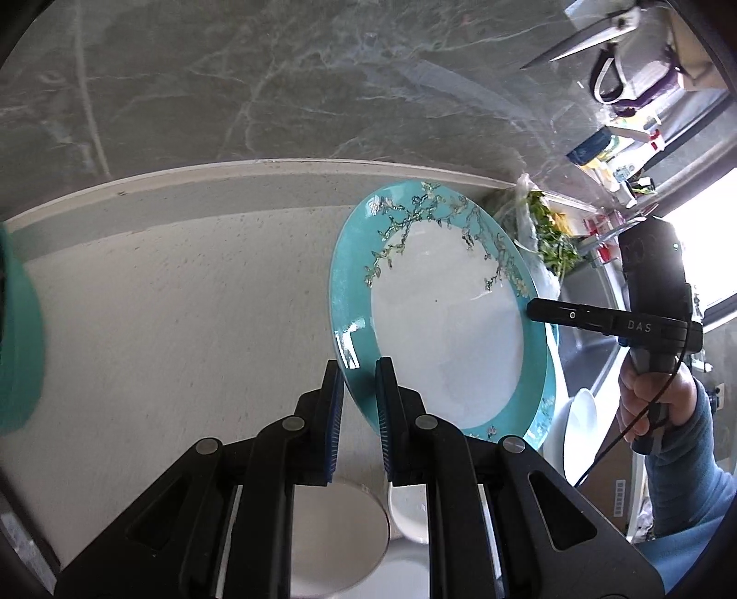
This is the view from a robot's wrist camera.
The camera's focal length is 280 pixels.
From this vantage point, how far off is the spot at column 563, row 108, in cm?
About 26.8 centimetres from the camera.

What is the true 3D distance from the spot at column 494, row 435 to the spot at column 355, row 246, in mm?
~144 millimetres

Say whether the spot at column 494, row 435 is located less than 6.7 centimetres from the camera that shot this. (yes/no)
no

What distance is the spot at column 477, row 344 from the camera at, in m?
The camera is 0.177 metres from the spot at column 477, row 344.

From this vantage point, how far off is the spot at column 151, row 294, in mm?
234 millimetres.

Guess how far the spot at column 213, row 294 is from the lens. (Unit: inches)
It's roughly 10.5 inches from the lens.

